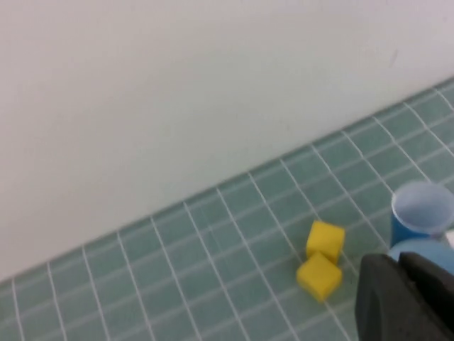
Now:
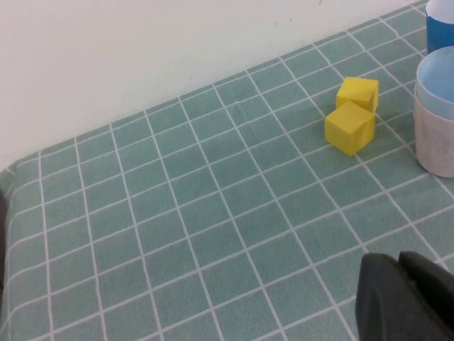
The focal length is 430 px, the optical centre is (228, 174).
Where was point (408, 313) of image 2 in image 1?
on the gripper
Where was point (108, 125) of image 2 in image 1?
[81, 247]
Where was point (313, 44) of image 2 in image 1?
[281, 159]
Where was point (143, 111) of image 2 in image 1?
[116, 233]
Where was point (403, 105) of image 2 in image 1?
[367, 244]
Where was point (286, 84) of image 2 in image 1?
[257, 209]
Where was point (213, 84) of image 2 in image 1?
[186, 204]
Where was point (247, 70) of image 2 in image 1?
[218, 188]
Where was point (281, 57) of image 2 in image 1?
[250, 173]
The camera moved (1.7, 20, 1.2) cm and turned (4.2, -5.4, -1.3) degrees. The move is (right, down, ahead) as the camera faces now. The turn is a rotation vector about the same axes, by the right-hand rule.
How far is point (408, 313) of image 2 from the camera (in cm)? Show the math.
Match in image 1: it moves with the camera, so can't triangulate
Estimated depth: about 8.3 cm
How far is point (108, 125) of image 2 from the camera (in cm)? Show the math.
Match in image 1: (81, 247)
Lens distortion: small
Without the rotation = (81, 247) rotated by (-4.2, 5.4, 1.3) degrees = (121, 275)
Parallax in y = 275 - 125 = 150 px
Pixels from centre = 275 - 174 = 101 px
Depth = (focal length * move down - pixels from centre * move ahead) / parallax = (430 * 20 - 101 * 1.2) / 150 = (8600 - 121.2) / 150 = 8478.8 / 150 = 56.5 cm
